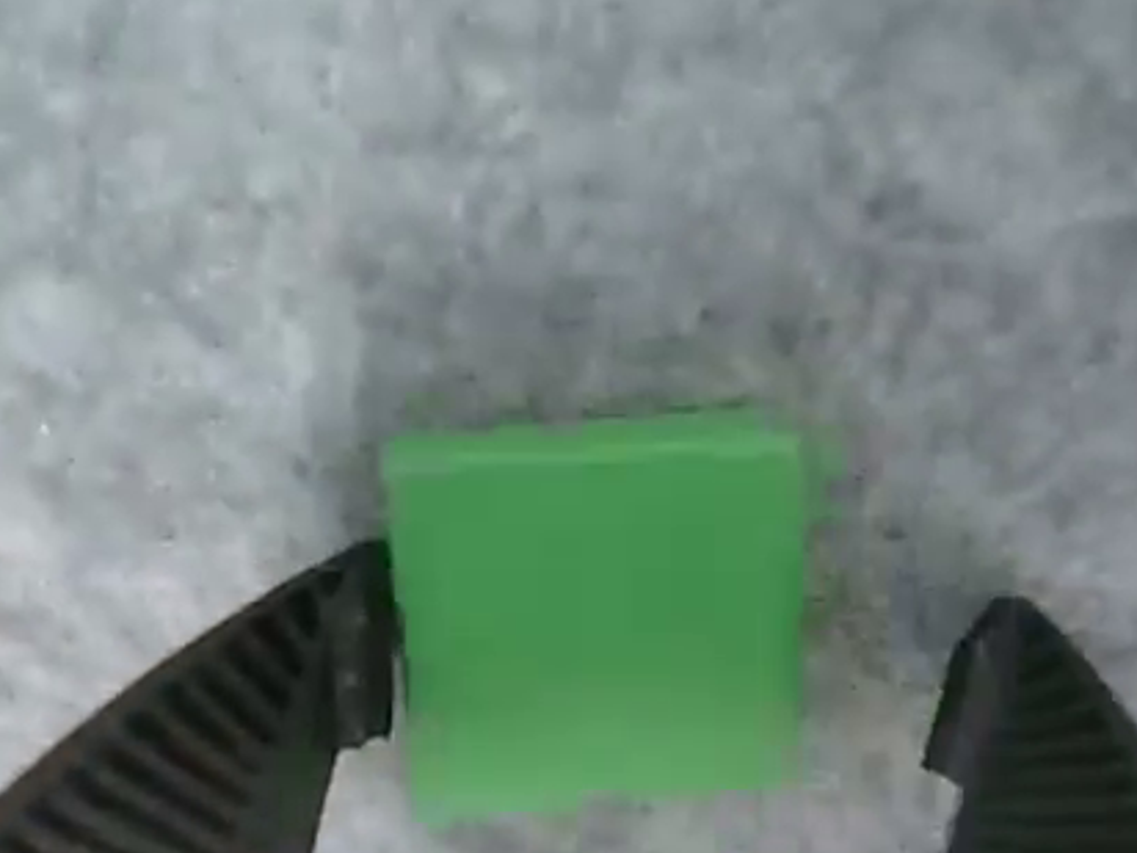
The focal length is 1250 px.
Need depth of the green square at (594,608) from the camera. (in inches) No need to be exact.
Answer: 5 in
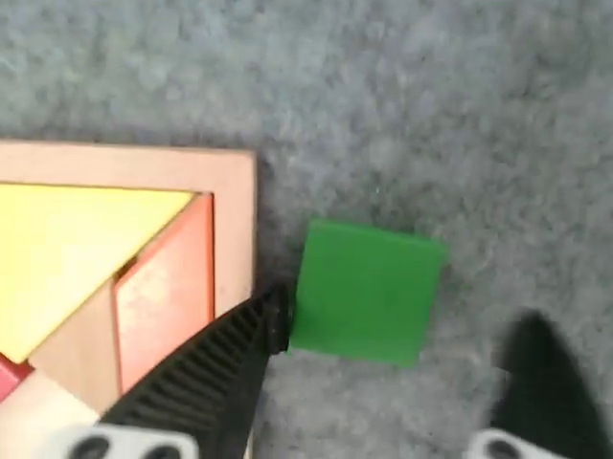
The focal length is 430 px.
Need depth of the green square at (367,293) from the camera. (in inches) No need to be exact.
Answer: 5 in
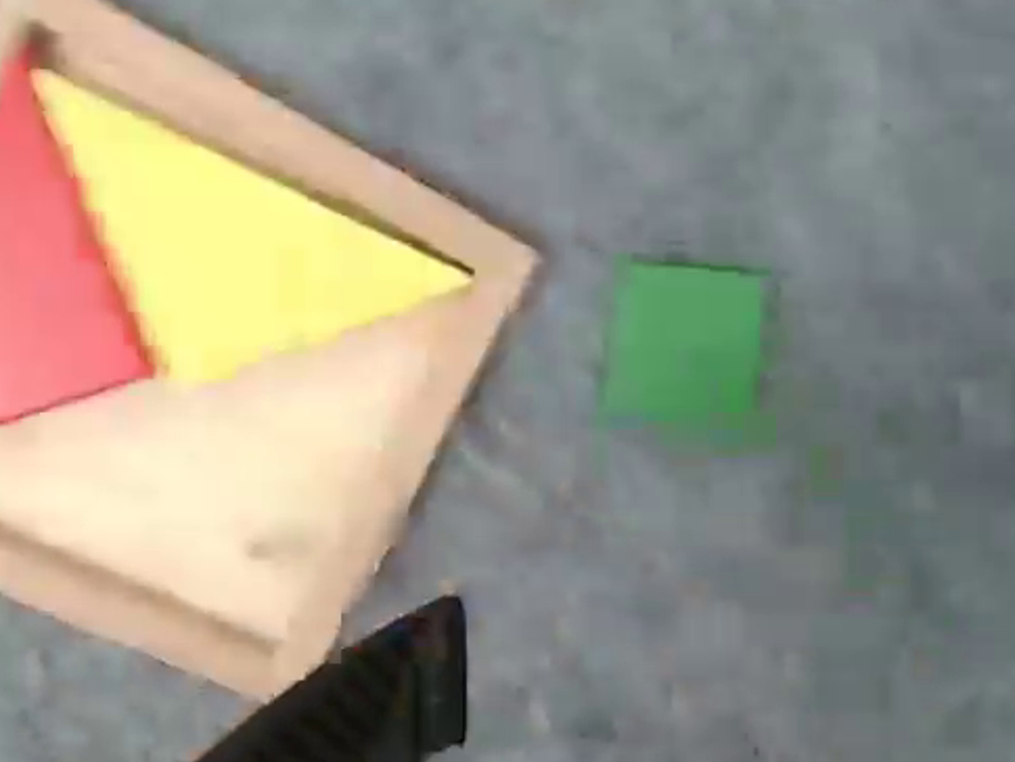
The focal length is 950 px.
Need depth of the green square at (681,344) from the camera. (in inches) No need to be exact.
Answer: 9 in
